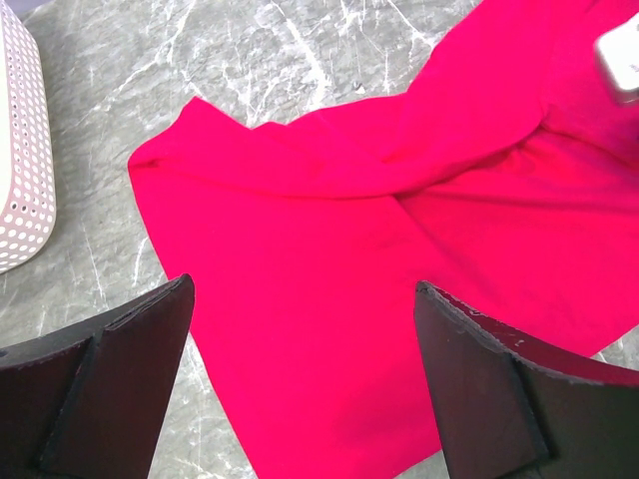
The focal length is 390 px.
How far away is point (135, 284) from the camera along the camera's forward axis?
37.1cm

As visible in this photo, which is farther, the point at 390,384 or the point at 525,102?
the point at 525,102

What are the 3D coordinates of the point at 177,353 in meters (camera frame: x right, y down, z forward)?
(-0.048, 0.038, 0.133)

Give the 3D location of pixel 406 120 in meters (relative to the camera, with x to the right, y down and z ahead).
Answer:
(0.086, -0.119, 0.379)

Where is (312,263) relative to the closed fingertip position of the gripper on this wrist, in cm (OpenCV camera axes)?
(0.0, 0.2, 20.4)

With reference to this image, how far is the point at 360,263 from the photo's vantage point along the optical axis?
1.140ft

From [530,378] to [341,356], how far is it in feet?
0.89

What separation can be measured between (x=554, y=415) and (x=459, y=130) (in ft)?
1.14

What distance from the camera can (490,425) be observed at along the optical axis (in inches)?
3.27

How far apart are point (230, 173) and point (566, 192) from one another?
1.020 feet

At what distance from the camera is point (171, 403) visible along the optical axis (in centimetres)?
33.8

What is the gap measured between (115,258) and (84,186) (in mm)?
93

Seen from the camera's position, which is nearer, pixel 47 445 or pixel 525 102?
pixel 47 445

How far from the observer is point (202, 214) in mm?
381

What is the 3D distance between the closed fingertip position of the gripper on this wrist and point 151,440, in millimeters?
69

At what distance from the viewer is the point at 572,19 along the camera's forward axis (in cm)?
38.6

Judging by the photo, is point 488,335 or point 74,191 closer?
point 488,335

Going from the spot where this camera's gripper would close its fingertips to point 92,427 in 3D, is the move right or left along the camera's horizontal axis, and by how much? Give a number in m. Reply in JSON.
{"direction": "left", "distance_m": 0.043}

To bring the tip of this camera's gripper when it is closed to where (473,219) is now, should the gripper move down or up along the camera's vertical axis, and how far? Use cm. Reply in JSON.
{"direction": "up", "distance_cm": 3.8}

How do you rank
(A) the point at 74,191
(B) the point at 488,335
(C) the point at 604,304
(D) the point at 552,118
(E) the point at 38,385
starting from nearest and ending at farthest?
(E) the point at 38,385, (B) the point at 488,335, (C) the point at 604,304, (D) the point at 552,118, (A) the point at 74,191

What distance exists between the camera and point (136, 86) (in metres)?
0.43

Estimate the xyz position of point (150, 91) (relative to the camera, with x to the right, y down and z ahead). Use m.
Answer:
(-0.187, -0.168, 0.432)

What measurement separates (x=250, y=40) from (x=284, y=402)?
1.243 ft

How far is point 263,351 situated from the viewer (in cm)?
33.8

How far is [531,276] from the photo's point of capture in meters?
0.33

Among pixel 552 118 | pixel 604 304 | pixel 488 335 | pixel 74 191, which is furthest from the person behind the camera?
pixel 74 191

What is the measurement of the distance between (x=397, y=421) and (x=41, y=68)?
0.55m
